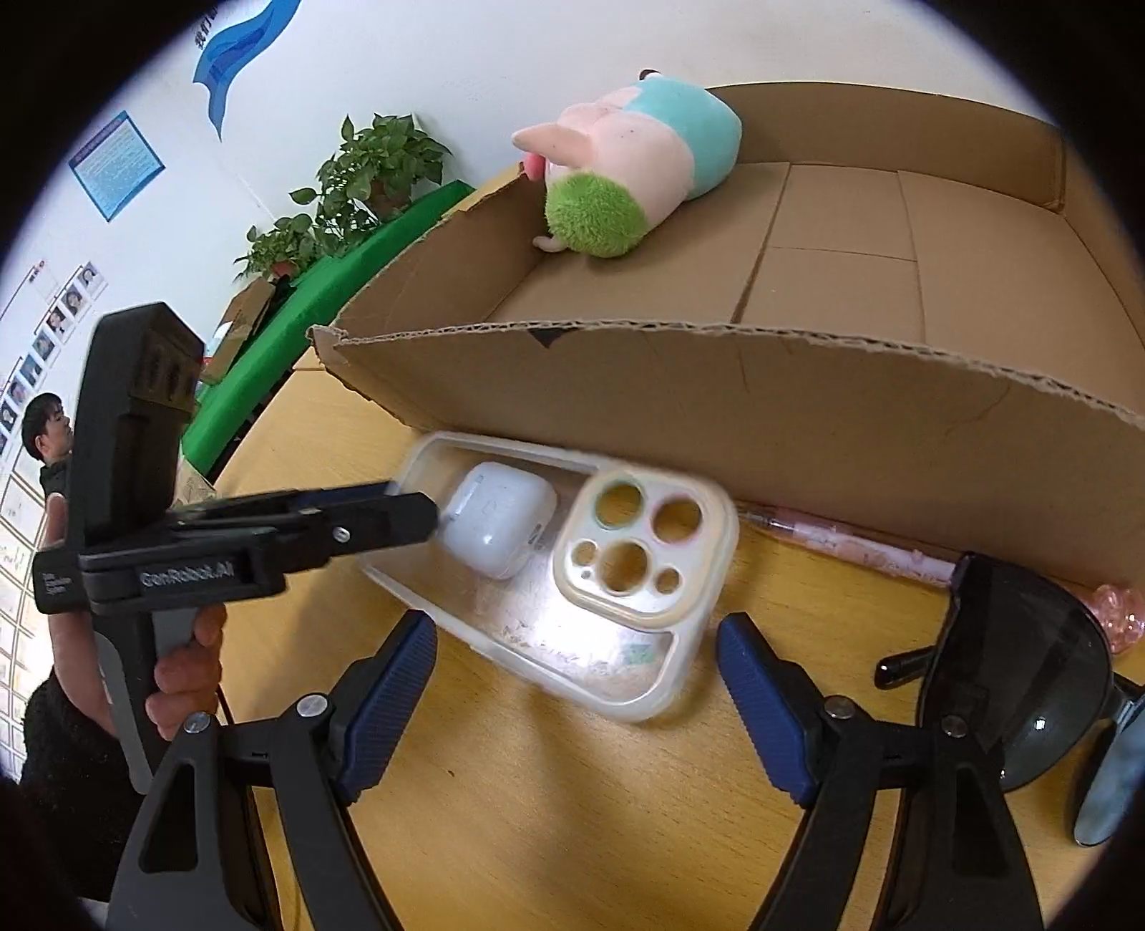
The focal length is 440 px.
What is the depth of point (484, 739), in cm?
13.3
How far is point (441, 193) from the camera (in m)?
0.955
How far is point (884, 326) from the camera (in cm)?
14.5
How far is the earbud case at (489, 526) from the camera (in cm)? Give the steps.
Actual span ≈ 4.2 cm
Opposite edges: (466, 565), (524, 470)
Span in the image = √((524 - 466)² + (565 - 470)²) = 111 px
Distance = focal length × actual span / span in the image = 440 × 4.2 / 111 = 16.6 cm
